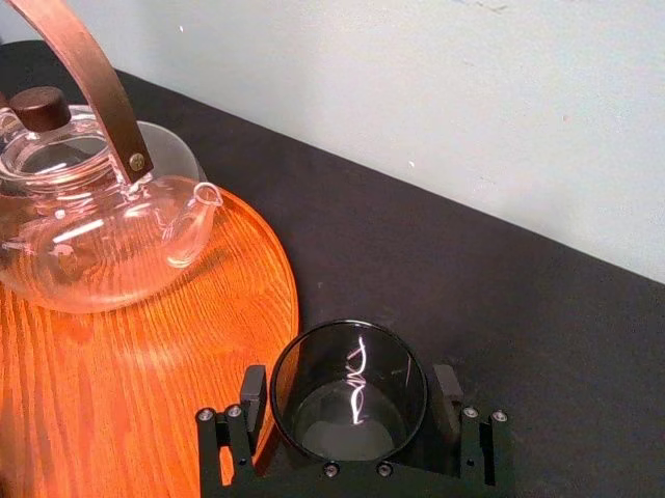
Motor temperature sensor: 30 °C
- Give the depth of the surface at x=97, y=130 relative to the camera. Measure in centimetres.
- ~24.2 cm
- Farther one, the surface at x=454, y=164 or the surface at x=265, y=164?
- the surface at x=265, y=164
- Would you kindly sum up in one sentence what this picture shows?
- A black gripper is around a smoky glass, next to a clear teapot on an orange tray.
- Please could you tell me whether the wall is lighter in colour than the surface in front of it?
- Yes, it is lighter.
- Is the teapot seen at x=94, y=227 farther from the camera than the surface at x=420, y=157? Return a boolean.
- false
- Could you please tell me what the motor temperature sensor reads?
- 30 °C
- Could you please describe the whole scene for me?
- A clear glass teapot with a brown arched handle and a dark knob on its lid sits on a round orange tray with a wood-grain look. To the right of the teapot and nearer the camera, a dark, see-through cylindrical glass is between the black jaws of a gripper.
- Does the gap between the lens and the surface at x=144, y=50 exceed 30 cm? Return a boolean.
- true
